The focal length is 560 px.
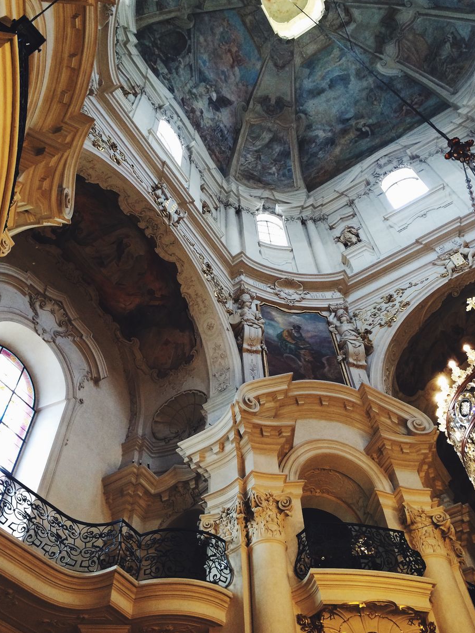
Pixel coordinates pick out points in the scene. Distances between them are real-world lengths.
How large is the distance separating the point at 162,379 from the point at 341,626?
18.9ft

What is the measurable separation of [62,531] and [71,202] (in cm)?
446

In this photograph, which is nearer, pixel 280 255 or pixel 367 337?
pixel 367 337

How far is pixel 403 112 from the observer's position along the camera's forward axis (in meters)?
17.0

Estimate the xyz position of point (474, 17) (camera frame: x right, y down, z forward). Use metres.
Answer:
(6.62, -8.38, 15.64)

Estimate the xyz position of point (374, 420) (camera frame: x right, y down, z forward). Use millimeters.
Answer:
(2327, 1771, 9499)

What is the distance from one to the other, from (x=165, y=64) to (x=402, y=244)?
788cm

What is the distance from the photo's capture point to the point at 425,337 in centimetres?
1174

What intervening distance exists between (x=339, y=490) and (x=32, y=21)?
25.7 feet

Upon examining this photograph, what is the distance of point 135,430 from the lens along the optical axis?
34.3ft

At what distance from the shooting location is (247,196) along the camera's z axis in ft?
52.4

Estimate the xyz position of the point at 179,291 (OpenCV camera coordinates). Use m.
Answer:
(-1.13, -0.49, 10.93)

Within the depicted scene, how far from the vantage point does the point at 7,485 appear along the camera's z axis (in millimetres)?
6615

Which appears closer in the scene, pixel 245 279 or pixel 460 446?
pixel 460 446

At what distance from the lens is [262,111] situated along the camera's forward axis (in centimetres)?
1799

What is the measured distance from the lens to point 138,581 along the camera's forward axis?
6624mm

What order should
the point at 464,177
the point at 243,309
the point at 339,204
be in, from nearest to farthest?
the point at 243,309, the point at 464,177, the point at 339,204

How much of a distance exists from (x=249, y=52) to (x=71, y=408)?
13.5 metres

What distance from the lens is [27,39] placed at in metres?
4.39

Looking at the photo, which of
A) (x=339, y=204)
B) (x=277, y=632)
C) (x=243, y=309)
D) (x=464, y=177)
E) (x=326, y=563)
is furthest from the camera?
(x=339, y=204)

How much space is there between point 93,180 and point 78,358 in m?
3.27

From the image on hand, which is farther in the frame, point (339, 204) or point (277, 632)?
point (339, 204)

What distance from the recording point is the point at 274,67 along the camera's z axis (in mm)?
18404
